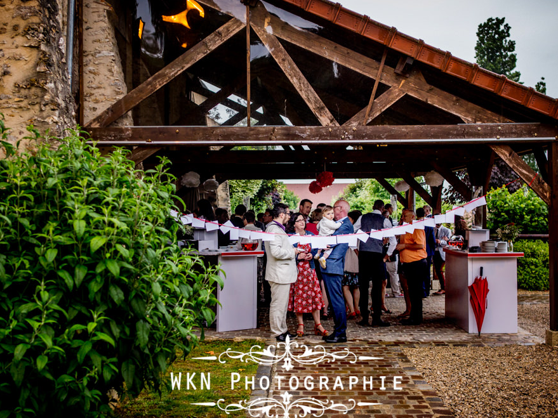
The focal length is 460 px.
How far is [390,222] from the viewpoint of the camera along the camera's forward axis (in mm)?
7753

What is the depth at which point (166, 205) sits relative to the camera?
9.98ft

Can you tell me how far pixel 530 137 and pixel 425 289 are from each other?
447 centimetres

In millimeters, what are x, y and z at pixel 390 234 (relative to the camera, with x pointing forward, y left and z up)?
(6753, -1641, -371)

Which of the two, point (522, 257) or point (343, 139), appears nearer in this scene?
point (343, 139)

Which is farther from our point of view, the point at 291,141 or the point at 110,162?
the point at 291,141

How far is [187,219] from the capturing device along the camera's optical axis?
272 inches

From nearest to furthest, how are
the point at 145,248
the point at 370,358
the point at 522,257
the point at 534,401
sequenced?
the point at 145,248 → the point at 534,401 → the point at 370,358 → the point at 522,257

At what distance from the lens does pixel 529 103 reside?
5865 mm

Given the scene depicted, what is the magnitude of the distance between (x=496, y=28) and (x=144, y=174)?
30345 mm

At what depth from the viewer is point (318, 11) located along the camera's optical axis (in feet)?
19.3

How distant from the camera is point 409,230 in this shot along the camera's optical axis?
6957 mm

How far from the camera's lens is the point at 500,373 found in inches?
197

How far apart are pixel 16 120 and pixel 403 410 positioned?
4.90 m

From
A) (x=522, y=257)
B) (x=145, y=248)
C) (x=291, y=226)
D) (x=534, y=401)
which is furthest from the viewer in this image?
(x=522, y=257)

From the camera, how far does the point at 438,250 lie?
10435mm

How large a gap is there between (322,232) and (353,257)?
1650 millimetres

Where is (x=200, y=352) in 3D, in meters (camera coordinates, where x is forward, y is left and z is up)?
(5.61, 0.95, -1.73)

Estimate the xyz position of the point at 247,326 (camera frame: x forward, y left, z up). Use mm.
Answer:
(6933, 465, -1763)

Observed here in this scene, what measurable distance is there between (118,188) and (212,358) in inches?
126

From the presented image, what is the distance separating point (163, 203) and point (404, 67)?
14.1 feet

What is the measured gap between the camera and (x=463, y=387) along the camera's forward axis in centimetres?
456

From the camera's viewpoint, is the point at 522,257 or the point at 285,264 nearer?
the point at 285,264
